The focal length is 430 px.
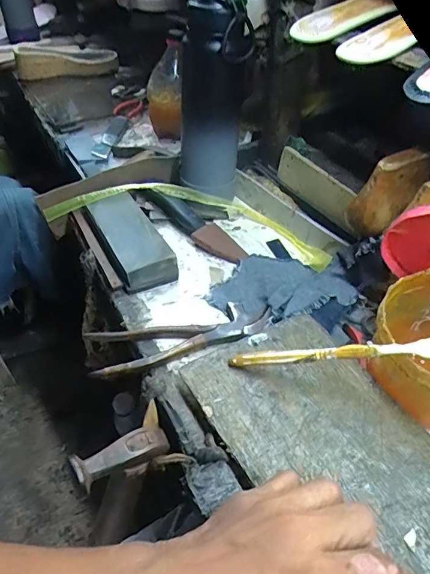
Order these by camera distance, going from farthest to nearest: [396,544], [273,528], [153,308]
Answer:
[153,308] → [396,544] → [273,528]

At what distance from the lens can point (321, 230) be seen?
0.550 metres

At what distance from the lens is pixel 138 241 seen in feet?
1.674

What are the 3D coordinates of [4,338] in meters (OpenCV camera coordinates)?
(-0.624, 0.154, 1.249)

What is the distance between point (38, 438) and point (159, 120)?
2.852 ft

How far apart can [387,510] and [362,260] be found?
0.251m

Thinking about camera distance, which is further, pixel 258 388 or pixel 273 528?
pixel 258 388

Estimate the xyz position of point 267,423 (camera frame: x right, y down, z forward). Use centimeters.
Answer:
(4.3, 11.2, 35.4)

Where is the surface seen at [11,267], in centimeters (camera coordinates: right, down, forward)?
(-49.1, -4.7, 101.9)

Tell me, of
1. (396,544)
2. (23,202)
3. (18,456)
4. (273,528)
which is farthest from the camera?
(18,456)

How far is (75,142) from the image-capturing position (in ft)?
2.746

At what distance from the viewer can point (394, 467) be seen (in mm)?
331

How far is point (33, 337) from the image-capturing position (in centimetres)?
127.8

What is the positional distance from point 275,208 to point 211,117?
0.148 metres

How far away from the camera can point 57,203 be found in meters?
0.576

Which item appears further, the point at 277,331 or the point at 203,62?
the point at 203,62

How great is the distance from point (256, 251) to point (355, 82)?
350 millimetres

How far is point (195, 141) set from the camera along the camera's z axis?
582 mm

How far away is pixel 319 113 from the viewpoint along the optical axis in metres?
0.706

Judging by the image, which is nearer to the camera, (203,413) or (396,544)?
(396,544)

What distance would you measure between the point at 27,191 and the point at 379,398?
903 millimetres

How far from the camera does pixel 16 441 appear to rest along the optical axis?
3.696 feet

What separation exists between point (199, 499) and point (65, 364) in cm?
119.6
